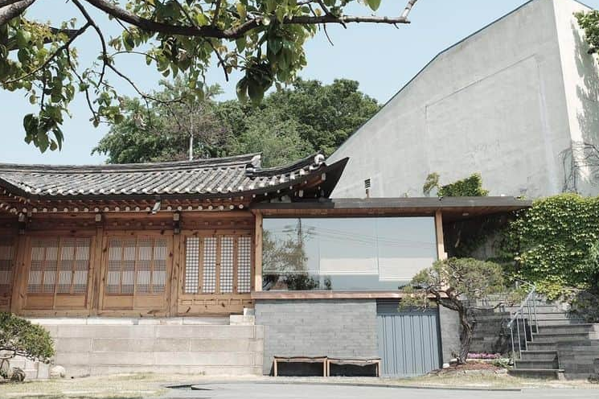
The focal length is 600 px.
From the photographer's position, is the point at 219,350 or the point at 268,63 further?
the point at 219,350

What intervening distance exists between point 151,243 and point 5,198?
11.6ft

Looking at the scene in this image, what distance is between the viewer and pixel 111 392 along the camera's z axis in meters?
7.40

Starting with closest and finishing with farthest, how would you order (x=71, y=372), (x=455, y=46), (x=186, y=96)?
(x=186, y=96) < (x=71, y=372) < (x=455, y=46)

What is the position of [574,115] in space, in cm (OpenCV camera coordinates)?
(782, -240, 1726)

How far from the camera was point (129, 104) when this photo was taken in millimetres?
6763

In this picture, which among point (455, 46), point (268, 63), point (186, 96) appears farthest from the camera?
point (455, 46)

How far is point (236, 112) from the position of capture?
39011mm

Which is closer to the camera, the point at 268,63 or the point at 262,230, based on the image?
the point at 268,63

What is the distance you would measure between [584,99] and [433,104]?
5.42 meters

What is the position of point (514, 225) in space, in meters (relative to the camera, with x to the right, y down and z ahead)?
(5.52, 0.67, 15.58)

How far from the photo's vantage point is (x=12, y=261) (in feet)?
49.1

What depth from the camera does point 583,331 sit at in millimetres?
12294

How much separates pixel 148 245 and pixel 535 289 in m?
9.51

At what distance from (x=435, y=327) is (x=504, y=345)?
152 centimetres

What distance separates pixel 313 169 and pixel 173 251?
13.9 feet

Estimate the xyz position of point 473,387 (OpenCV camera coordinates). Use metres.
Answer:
(2.68, 2.88, 9.36)

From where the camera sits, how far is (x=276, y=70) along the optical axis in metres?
4.57

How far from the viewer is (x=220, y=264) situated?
1485 centimetres

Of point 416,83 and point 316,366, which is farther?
point 416,83

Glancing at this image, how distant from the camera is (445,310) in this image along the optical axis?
44.5 ft

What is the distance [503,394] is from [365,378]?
156 inches

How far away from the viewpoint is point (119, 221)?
15.1 m
